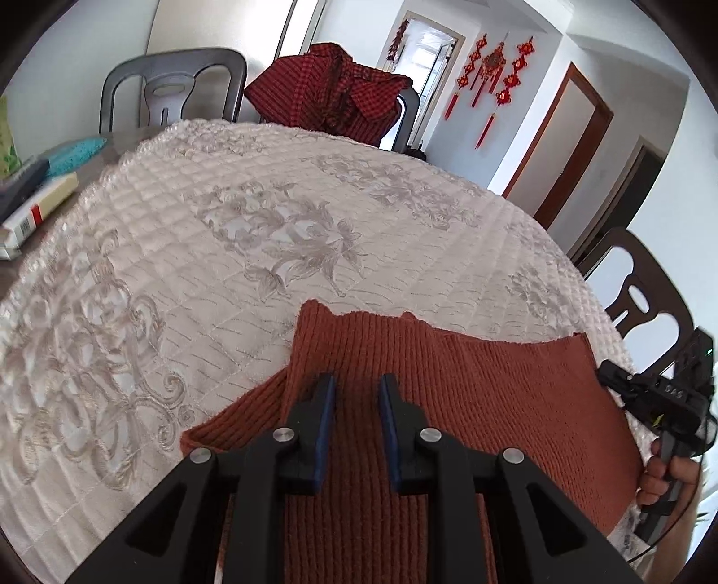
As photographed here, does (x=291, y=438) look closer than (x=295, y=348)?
Yes

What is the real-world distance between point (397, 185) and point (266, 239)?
0.775 ft

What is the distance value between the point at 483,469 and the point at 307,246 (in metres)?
0.189

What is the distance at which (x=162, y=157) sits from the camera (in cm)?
25.2

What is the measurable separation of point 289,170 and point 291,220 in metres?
0.119

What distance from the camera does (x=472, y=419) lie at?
13.4cm

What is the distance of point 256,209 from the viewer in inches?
8.87

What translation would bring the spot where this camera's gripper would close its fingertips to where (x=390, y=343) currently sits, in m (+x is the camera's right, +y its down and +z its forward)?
(0.020, -0.016, 0.015)

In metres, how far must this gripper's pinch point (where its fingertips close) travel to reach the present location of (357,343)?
0.019

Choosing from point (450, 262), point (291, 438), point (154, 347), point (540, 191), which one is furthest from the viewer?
point (540, 191)

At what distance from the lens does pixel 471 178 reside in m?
2.231

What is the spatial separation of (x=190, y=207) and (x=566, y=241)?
3250 millimetres

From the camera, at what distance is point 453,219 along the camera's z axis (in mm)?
340

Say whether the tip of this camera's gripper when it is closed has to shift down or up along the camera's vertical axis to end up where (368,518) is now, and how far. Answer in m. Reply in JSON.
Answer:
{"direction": "down", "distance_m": 0.050}

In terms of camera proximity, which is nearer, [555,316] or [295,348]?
[295,348]

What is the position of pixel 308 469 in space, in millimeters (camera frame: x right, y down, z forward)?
(-13, 44, 67)

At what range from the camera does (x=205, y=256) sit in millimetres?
171

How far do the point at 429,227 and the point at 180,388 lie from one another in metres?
0.286

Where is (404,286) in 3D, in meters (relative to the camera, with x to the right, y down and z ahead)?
(0.040, -0.018, 0.213)

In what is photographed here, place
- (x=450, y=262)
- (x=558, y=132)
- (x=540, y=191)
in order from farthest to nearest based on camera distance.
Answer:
1. (x=540, y=191)
2. (x=558, y=132)
3. (x=450, y=262)

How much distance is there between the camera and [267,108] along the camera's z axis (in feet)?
1.852

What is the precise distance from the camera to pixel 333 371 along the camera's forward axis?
0.411 ft

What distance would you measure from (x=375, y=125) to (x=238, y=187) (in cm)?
56.0

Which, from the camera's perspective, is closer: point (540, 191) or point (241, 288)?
point (241, 288)

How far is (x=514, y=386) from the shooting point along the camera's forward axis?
6.38 inches

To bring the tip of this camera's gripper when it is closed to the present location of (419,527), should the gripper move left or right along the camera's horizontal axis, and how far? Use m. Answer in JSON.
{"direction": "right", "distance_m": 0.028}

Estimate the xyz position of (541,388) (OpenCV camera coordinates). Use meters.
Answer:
(0.142, 0.060, 0.168)
